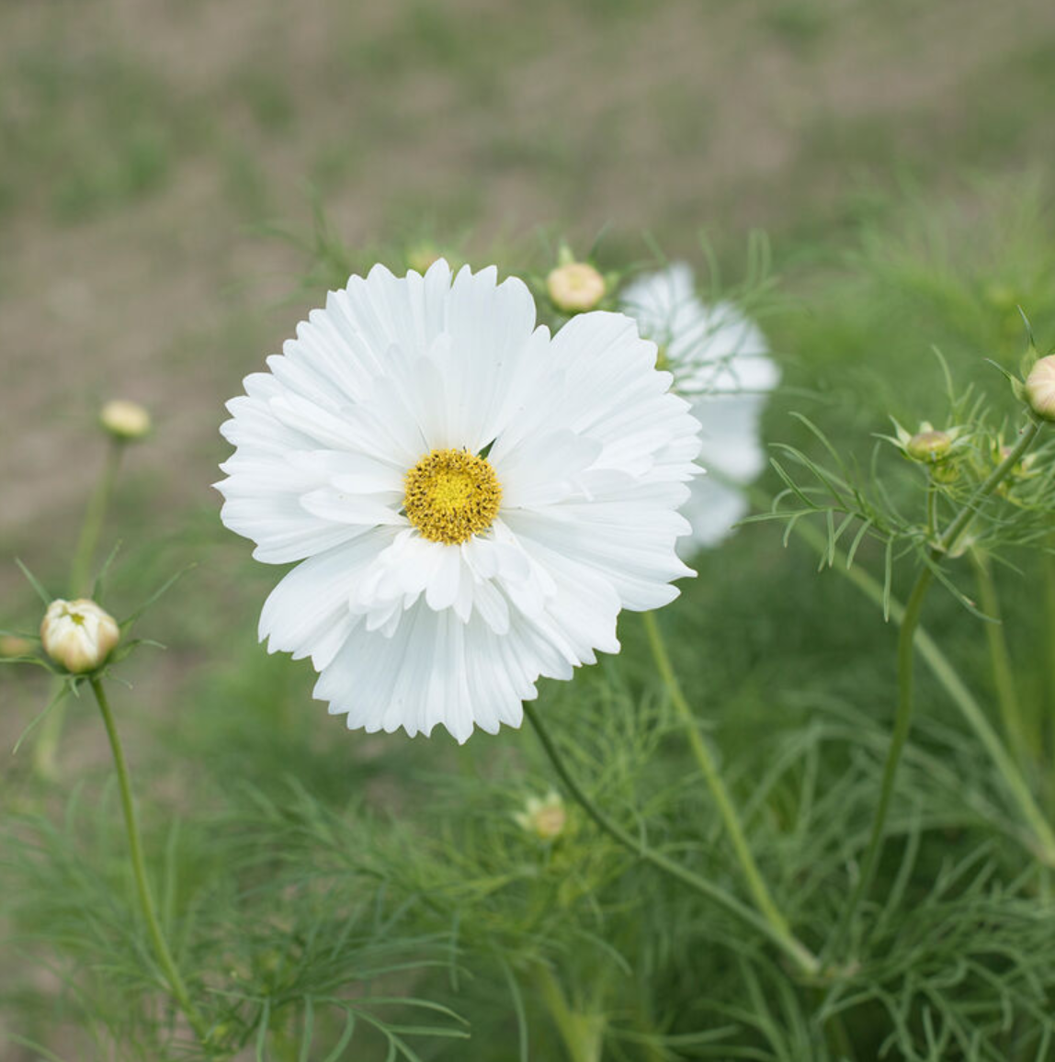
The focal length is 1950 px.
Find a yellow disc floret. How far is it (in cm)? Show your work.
Position in the image: (451, 496)
Edges: (405, 509), (498, 482)
Apparent size = sqrt((498 - 405)**2 + (509 - 482)**2) = 97 px
True size ~ 1.5 cm
Distance from the camera = focal length * true size / apparent size = 1950 * 1.5 / 97 = 30.2 cm
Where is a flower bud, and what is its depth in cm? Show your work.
Position in the image: (79, 634)
Edges: (43, 620), (113, 649)
Apparent size = sqrt((113 - 43)**2 + (649 - 620)**2) = 76 px
True size ~ 1.1 cm
Distance from the camera = focal length * true size / apparent size = 1950 * 1.1 / 76 = 28.2 cm
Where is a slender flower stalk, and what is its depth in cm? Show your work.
Position in the image: (906, 672)
Edges: (830, 952), (1034, 421)
Apparent size = sqrt((1034 - 830)**2 + (952 - 421)**2) = 569 px
True size ~ 8.8 cm
Distance from the camera = focal length * true size / apparent size = 1950 * 8.8 / 569 = 30.2 cm
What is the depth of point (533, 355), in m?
0.29
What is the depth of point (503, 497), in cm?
30.2
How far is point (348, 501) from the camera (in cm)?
28.6
